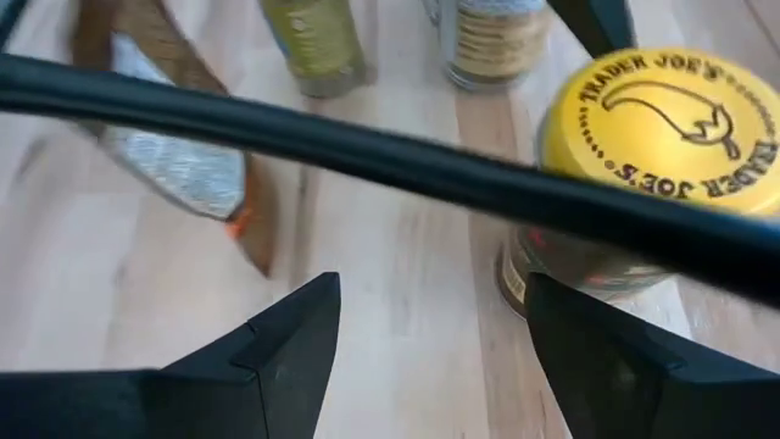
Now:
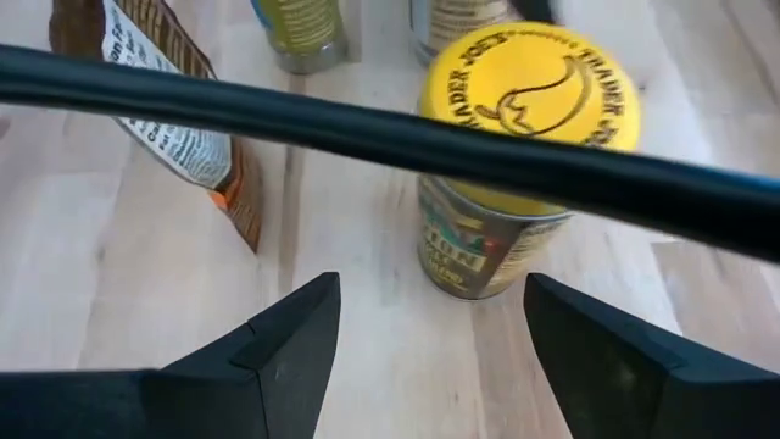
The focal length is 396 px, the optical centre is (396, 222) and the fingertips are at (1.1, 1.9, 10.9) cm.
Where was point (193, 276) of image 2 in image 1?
[205, 299]
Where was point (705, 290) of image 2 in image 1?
[736, 336]
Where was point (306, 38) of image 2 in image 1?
[323, 63]
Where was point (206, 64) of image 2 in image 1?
[221, 88]
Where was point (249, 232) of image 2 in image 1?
[260, 256]
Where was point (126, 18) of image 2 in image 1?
[140, 57]
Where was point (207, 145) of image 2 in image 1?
[220, 176]
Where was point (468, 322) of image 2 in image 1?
[479, 356]
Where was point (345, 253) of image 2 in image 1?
[357, 280]
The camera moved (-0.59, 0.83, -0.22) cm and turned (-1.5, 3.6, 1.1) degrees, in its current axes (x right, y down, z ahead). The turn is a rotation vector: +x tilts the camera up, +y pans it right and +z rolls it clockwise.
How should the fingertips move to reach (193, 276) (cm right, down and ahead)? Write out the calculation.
Same point in image 1: (205, 299)
Lens distortion: small
Corrected for the turn = (205, 299) rotated by (1.5, -3.6, -1.1) degrees = (176, 295)
Disparity in y = 295 - 276 = 19 px
Pixels from centre = 295 - 222 = 73 px
Depth = (focal length * move down - pixels from centre * move ahead) / disparity = (396 * 0.83 - 73 * (-0.22)) / 19 = (328.68 - (-16.06)) / 19 = 344.74 / 19 = 18.1 cm
Right of the camera = (x - centre x) * depth / focal length = (193 - 396) * 18.1 / 396 = -9.3 cm
Down from the camera = (y - centre y) * depth / focal length = (276 - 222) * 18.1 / 396 = 2.5 cm
Offset = (right, down, depth) - fingertips = (-9.3, 2.5, 18.1) - (1.1, 1.9, 10.9) = (-10.4, 0.6, 7.2) cm
Is that point where the fingertips would close? no
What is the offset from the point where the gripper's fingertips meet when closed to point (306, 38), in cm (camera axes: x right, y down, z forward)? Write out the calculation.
Same point in image 1: (323, 63)
Lens distortion: small
Corrected for the turn = (323, 63) rotated by (1.5, -3.6, -1.1) degrees = (293, 50)
Disparity in x = 293 - 306 = -13 px
Pixels from centre = 293 - 396 = -103 px
Depth = (focal length * move right - pixels from centre * move ahead) / disparity = (396 * (-0.59) - (-103) * (-0.22)) / (-13) = (-233.64 - 22.66) / (-13) = -256.3 / (-13) = 19.7 cm
Right of the camera = (x - centre x) * depth / focal length = (306 - 396) * 19.7 / 396 = -4.5 cm
Down from the camera = (y - centre y) * depth / focal length = (38 - 222) * 19.7 / 396 = -9.2 cm
Offset = (right, down, depth) - fingertips = (-4.5, -9.2, 19.7) - (1.1, 1.9, 10.9) = (-5.6, -11.1, 8.8) cm
Is that point where the fingertips would close? no
